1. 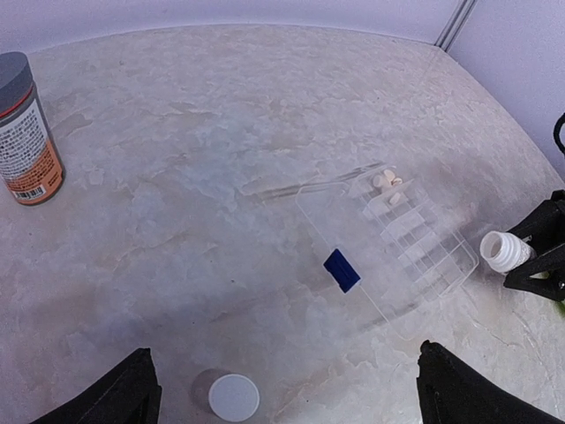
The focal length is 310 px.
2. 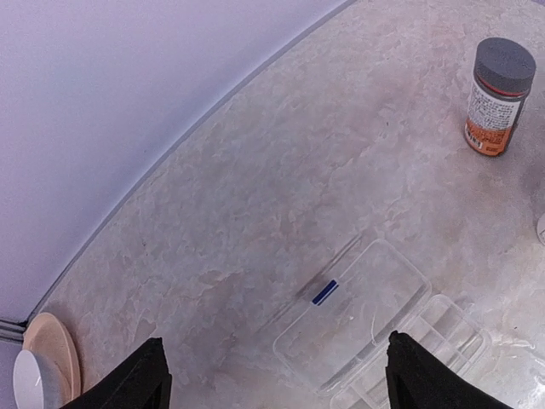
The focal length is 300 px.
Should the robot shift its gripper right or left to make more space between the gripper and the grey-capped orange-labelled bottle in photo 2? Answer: left
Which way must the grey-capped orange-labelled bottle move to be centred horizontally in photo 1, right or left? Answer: right
